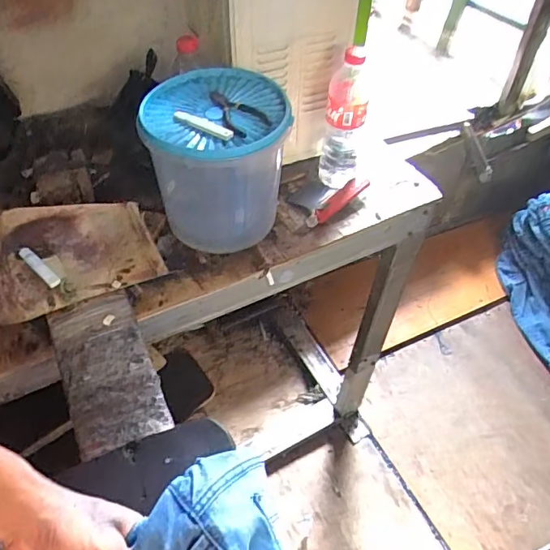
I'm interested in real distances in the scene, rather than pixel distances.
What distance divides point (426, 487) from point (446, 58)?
1590 mm

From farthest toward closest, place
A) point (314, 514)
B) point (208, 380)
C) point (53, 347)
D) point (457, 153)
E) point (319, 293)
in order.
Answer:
1. point (457, 153)
2. point (319, 293)
3. point (208, 380)
4. point (314, 514)
5. point (53, 347)

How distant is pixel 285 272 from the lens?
76.8 cm

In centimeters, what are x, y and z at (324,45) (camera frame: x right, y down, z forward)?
(7.3, -34.4, 74.7)

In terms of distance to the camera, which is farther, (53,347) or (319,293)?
(319,293)

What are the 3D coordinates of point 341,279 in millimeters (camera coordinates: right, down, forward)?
(214, 14, 1619)

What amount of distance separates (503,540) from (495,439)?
269 millimetres

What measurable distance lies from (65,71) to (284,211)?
53.2 centimetres

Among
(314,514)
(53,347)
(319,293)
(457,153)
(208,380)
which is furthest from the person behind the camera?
(457,153)

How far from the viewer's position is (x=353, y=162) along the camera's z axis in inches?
32.81

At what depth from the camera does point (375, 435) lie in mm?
1438

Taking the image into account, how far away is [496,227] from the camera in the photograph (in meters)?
2.068

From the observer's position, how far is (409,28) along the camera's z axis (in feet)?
6.745

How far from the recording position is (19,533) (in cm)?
36.9

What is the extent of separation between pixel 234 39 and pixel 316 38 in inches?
4.85

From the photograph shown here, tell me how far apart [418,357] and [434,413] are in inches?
7.46

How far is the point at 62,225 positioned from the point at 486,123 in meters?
1.624

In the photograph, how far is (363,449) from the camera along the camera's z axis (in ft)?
4.613

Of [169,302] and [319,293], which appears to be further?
[319,293]

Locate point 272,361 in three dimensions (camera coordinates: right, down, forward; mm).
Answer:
(-9, 261, 1509)

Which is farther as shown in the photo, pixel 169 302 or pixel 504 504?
pixel 504 504

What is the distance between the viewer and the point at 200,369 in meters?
1.458

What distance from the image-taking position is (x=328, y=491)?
4.386 ft
